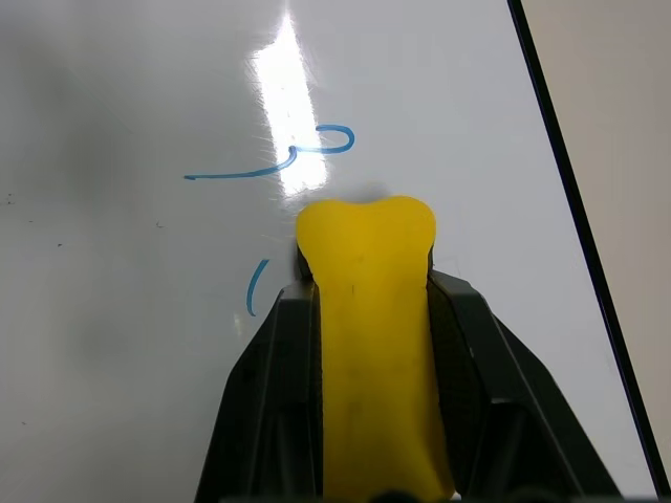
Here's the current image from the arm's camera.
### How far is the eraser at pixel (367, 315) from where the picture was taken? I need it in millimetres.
88 millimetres

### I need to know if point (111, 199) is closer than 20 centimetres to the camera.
yes

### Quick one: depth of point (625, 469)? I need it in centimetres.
11.8 centimetres

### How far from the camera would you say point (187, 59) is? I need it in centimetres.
12.2 centimetres

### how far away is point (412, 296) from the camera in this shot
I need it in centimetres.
9.0 centimetres

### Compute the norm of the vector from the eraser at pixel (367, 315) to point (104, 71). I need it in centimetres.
10.2 centimetres

